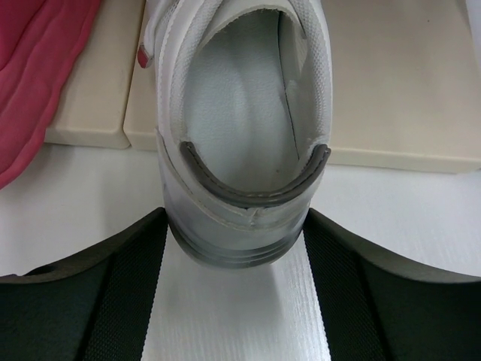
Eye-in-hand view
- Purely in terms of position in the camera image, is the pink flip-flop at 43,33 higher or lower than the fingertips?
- Higher
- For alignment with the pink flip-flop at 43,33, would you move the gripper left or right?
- Left
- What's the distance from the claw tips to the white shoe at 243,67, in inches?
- Approx. 3.2 in
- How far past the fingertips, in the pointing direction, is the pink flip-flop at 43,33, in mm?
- Approx. 71 mm
